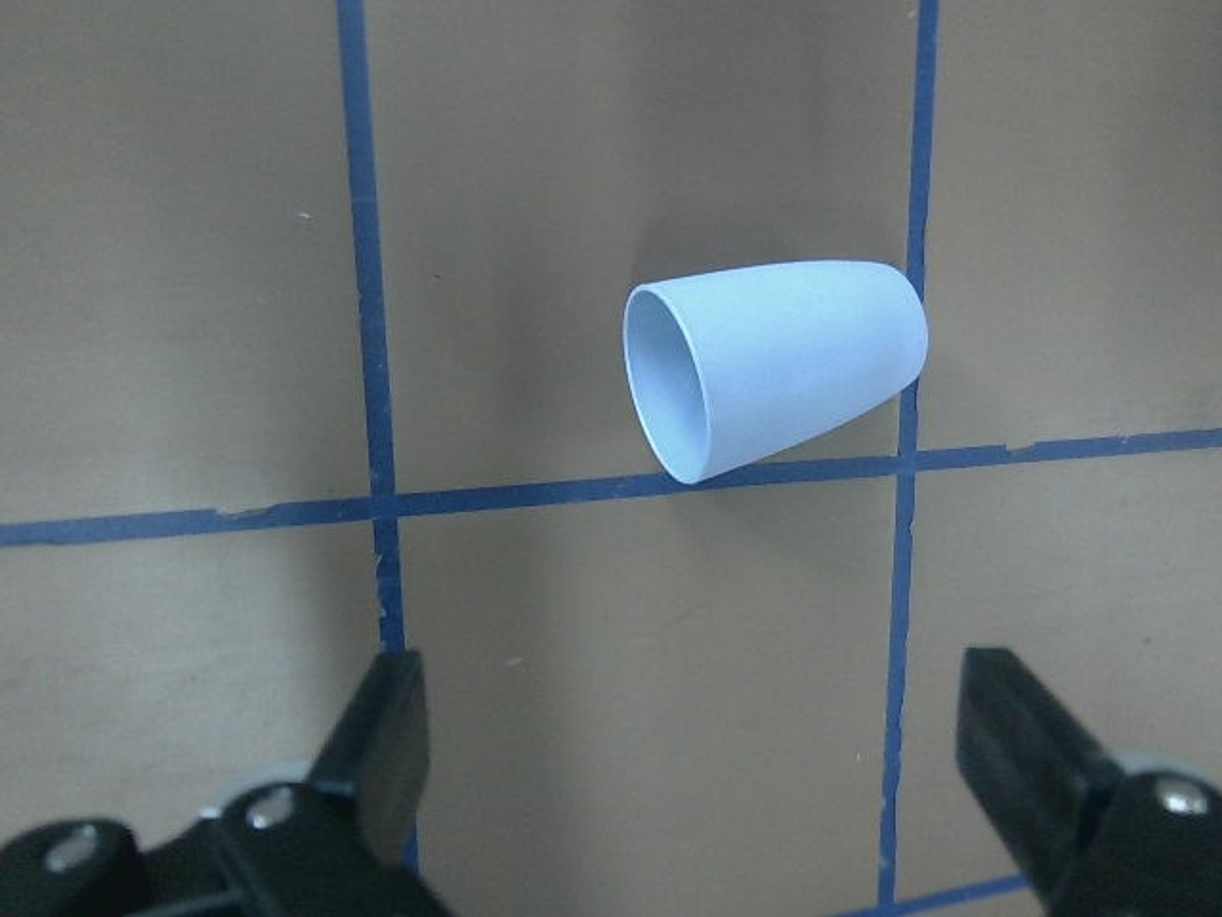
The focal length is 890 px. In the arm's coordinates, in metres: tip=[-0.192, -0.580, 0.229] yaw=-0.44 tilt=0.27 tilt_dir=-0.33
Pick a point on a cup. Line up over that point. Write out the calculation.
Cup: at (749, 362)
Going straight down, the gripper lands at: (524, 456)
Offset right in the image ≈ 0.072 m
Offset up in the image ≈ 0.043 m
Image right, in the arm's axes = (cos(yaw), sin(yaw)) = (cos(-0.44), sin(-0.44)) = (0.905, -0.426)
Image up, in the arm's axes = (-sin(yaw), cos(yaw)) = (0.426, 0.905)
Move = offset right × image right + offset up × image up = 0.072 × (0.905, -0.426) + 0.043 × (0.426, 0.905) = (0.083, 0.008) m
Goal = tip + move = (-0.192, -0.580) + (0.083, 0.008) = (-0.109, -0.572) m
Distance to move = √(0.083² + 0.008²) = 0.083 m
Lined up to begin with (within 0.02 m)? 0.083 ≥ 0.02, so no
